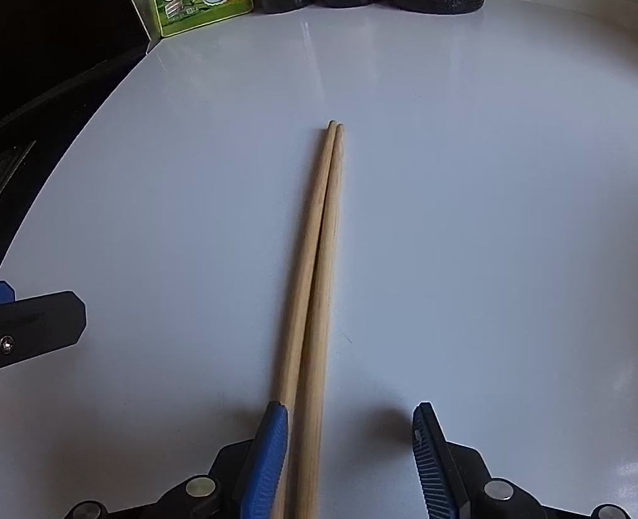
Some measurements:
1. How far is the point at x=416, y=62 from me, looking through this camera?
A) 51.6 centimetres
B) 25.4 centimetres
B
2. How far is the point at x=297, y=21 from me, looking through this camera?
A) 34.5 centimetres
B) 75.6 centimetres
A
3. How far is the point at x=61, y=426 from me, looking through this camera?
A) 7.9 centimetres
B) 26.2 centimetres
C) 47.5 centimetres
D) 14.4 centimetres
D
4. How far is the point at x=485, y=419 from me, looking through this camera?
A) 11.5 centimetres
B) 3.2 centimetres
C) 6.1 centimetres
A
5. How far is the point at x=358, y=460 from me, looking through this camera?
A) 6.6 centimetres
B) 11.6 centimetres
B
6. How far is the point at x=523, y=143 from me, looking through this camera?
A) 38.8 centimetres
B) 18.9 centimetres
B
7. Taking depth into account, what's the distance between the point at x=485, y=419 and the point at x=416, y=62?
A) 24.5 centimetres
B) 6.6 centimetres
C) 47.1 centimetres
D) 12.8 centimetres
A
